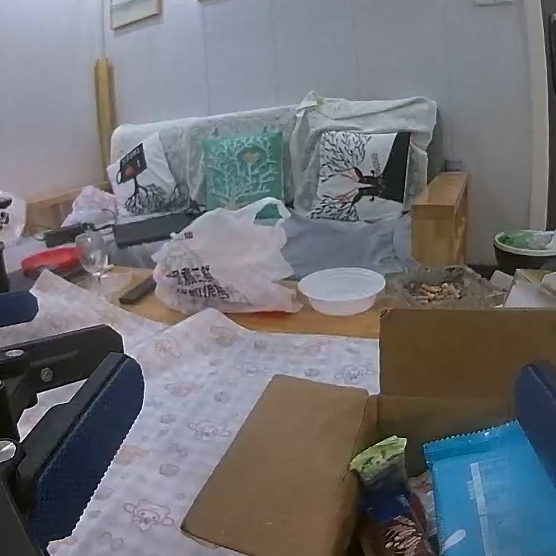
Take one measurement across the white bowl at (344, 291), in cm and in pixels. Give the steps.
True size ≈ 12.7 cm
Edges: (301, 292), (381, 292)
Size in pixels = 381 - 301 = 80 px
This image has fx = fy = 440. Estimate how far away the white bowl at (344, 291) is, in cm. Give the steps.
Distance = focal length * true size / size in pixels = 440 * 12.7 / 80 = 69.8 cm
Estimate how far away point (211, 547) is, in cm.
27.5
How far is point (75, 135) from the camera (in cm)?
217.9
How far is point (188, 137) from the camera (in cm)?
206.4
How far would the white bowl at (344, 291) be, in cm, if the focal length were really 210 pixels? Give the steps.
Distance = focal length * true size / size in pixels = 210 * 12.7 / 80 = 33.3 cm
